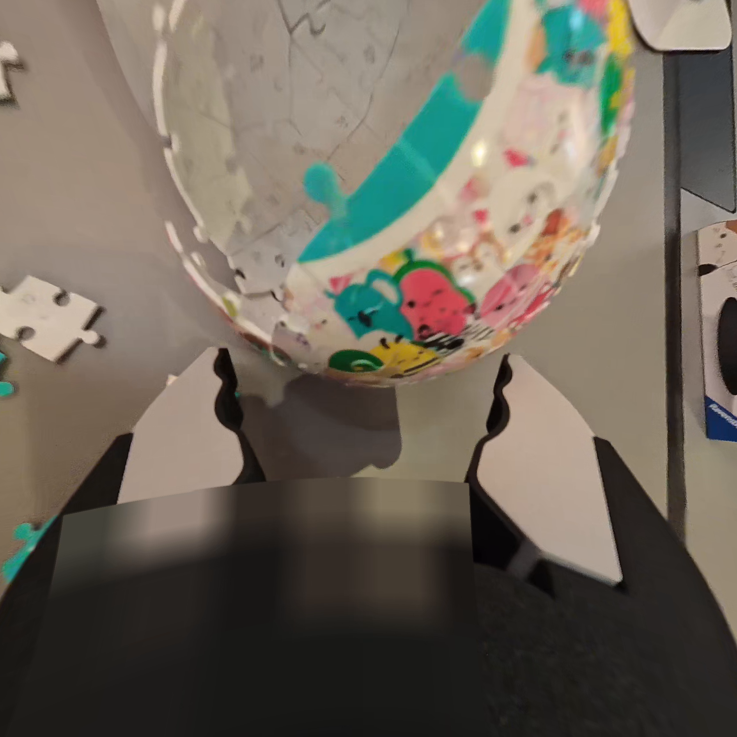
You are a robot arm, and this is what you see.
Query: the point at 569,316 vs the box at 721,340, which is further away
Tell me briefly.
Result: The box at 721,340 is the farther one.
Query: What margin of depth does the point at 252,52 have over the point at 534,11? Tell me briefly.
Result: About 3.0 centimeters.
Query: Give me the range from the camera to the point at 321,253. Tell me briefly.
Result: Around 6.3 centimeters.
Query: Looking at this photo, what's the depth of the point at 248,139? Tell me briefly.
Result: Estimated at 8.3 centimeters.
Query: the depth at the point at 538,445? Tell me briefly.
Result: About 8.0 centimeters.
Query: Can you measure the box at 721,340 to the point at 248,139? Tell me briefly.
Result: Estimated: 38.8 centimeters.
